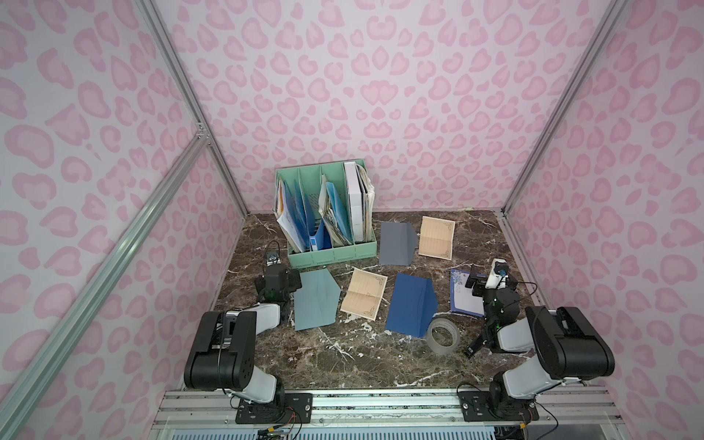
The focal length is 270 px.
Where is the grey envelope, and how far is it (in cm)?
(399, 241), 113.6 cm
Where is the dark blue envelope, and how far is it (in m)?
(413, 305), 0.945 m
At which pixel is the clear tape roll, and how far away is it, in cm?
(449, 325), 86.4 cm
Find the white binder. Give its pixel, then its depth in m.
(355, 198), 0.953 m
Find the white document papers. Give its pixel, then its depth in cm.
(286, 213), 90.6 cm
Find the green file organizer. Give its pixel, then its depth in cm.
(324, 212), 91.6 cm
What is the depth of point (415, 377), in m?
0.805
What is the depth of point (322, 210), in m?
0.914
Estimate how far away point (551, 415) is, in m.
0.687
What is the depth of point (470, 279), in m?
0.847
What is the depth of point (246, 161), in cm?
107.4
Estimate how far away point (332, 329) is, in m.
0.897
